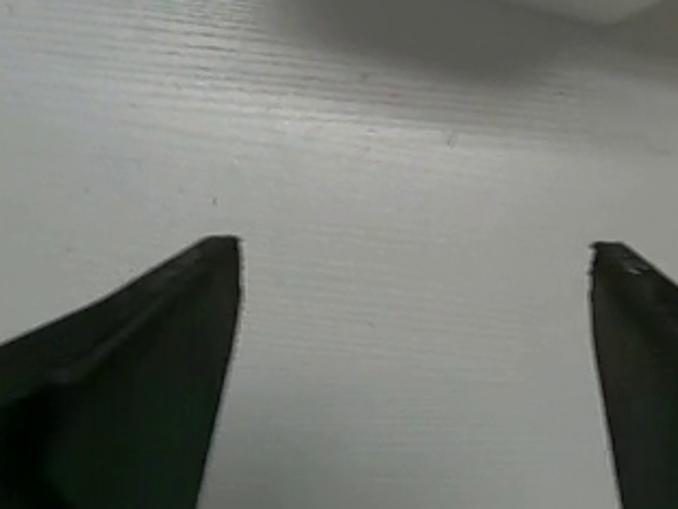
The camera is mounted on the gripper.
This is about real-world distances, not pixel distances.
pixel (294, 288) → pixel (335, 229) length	0.031 metres
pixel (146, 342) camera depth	0.110 metres
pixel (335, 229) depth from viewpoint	0.385 metres
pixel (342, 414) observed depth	0.389 metres
